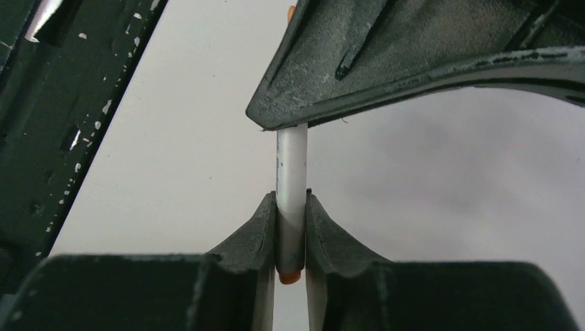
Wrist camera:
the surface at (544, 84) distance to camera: 85mm
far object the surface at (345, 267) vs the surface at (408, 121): the surface at (408, 121)
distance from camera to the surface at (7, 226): 201mm
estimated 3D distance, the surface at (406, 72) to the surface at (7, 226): 265mm
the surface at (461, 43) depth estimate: 87mm
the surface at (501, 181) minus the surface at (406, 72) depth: 266mm
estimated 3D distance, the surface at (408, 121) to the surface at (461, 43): 225mm
